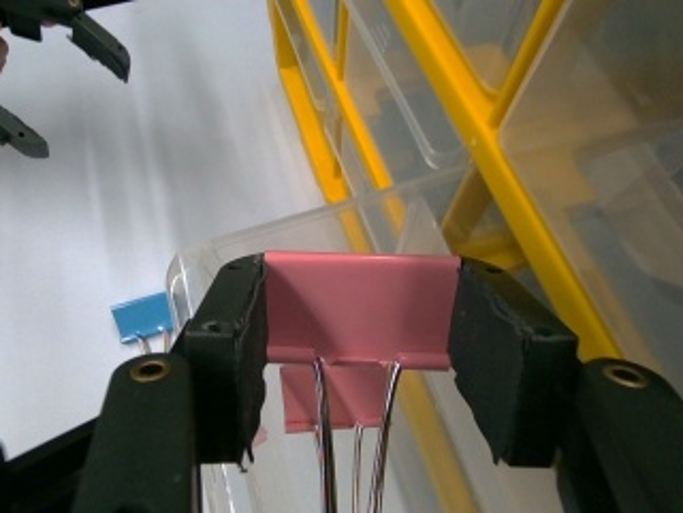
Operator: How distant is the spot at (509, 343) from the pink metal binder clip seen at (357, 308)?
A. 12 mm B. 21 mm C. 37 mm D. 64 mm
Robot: C
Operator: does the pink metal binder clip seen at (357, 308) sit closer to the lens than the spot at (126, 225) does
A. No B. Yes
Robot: B
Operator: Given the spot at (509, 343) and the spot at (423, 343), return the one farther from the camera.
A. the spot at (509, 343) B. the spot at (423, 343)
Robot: B
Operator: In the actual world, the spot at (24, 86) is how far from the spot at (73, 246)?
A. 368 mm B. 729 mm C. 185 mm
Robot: C
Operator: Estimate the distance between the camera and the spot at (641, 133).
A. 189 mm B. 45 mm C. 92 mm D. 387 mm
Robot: C
